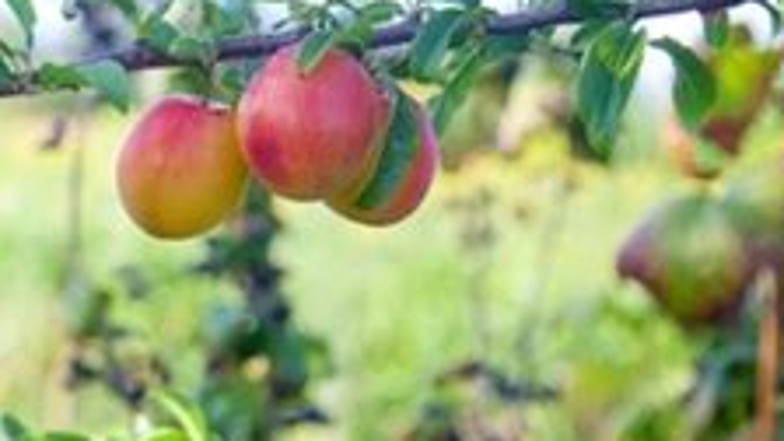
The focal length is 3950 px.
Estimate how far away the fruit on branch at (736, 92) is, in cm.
152.8
